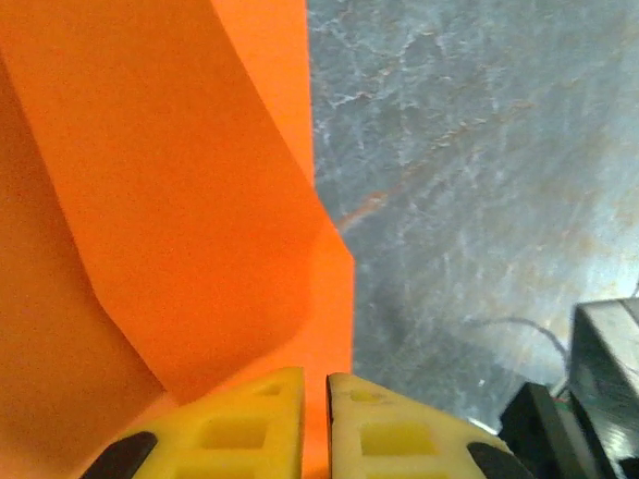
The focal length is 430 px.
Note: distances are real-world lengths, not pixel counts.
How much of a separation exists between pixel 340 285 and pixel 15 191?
0.273 ft

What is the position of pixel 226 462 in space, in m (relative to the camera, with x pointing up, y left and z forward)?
(-0.031, 0.013, 0.059)

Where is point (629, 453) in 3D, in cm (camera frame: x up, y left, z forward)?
(-5.2, -7.5, 10.4)

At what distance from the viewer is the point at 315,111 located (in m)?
0.107

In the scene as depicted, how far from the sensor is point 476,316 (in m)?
0.208

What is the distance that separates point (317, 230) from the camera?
115 millimetres

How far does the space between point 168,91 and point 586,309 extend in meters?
0.108

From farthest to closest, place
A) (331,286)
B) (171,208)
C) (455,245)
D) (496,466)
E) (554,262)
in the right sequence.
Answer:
1. (554,262)
2. (455,245)
3. (331,286)
4. (171,208)
5. (496,466)

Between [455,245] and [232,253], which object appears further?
[455,245]

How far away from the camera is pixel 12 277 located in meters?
0.069

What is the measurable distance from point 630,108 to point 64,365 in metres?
0.395

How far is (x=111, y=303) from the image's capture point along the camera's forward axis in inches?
3.18

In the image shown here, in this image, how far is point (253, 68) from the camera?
9.1 centimetres

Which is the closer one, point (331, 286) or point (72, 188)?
point (72, 188)

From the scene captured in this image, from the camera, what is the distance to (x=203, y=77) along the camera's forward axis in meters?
0.084

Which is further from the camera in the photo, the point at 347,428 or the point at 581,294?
the point at 581,294

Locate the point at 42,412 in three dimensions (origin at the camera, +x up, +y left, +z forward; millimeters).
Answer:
(-32, 51, 77)

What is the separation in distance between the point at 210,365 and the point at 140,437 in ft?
0.099

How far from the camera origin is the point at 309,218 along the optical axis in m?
0.113

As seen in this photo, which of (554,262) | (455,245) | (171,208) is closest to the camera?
(171,208)

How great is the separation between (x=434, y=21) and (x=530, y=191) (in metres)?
0.122

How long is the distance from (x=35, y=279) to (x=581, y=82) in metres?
0.272

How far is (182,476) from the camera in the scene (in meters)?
0.057
